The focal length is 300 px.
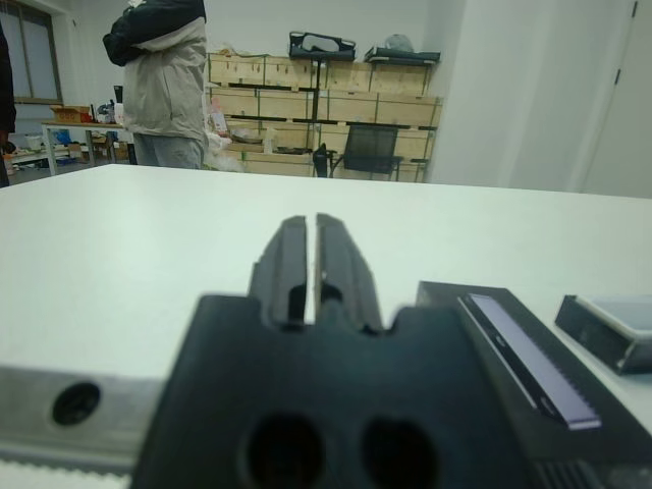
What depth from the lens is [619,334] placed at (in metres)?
0.132
